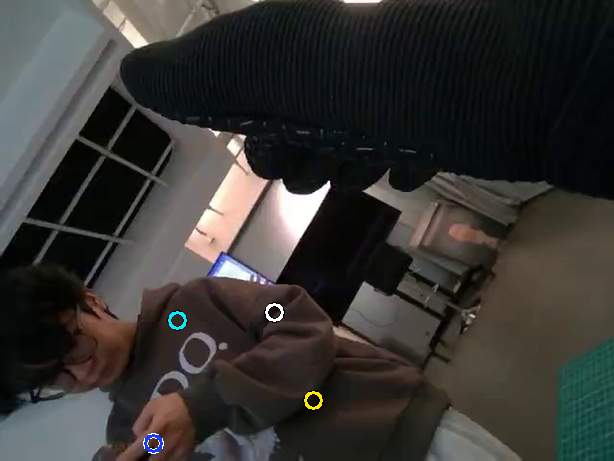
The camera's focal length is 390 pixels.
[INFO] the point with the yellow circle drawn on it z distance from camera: 23.6 inches
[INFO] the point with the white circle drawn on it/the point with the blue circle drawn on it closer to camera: the point with the blue circle drawn on it
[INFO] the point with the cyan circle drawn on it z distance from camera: 27.7 inches
